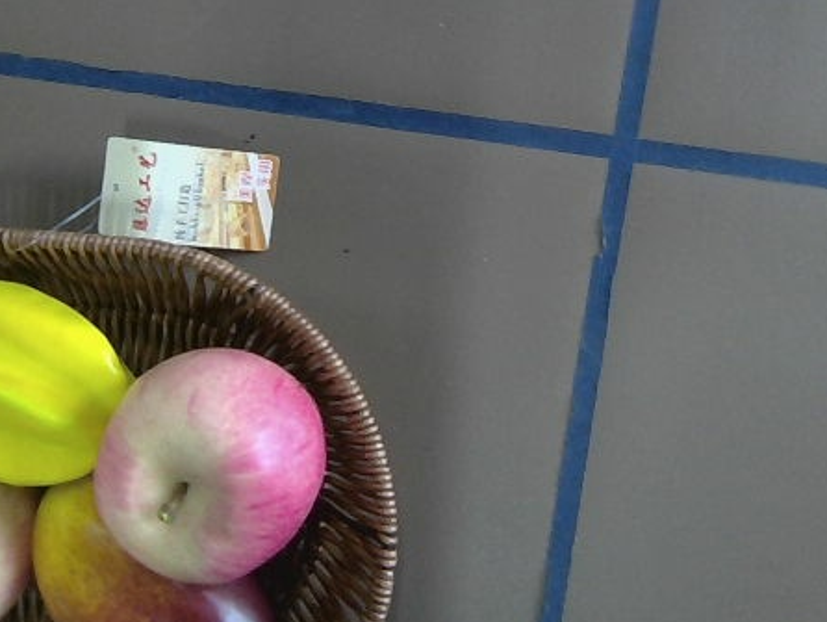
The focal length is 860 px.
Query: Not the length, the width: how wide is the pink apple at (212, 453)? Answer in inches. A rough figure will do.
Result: Around 3 in, I'd say.
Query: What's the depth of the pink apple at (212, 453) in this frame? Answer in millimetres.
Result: The pink apple at (212, 453) sits about 290 mm away.
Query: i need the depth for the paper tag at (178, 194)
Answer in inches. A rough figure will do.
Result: 14 in from the camera.
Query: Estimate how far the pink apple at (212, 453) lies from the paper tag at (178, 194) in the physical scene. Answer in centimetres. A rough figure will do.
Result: Close to 12 cm.
